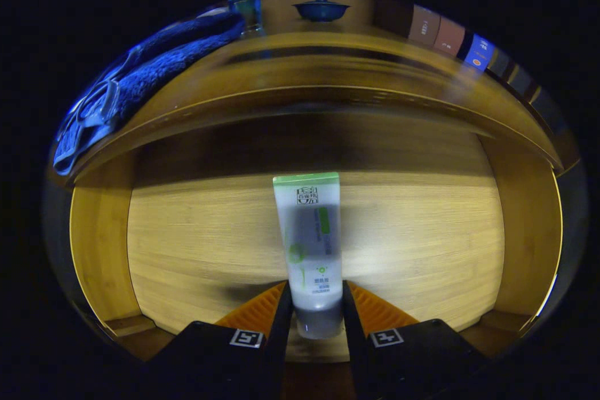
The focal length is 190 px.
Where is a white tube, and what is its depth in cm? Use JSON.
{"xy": [306, 193], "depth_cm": 10.2}
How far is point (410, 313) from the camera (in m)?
0.142
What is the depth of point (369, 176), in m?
0.154
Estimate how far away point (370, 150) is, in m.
0.157
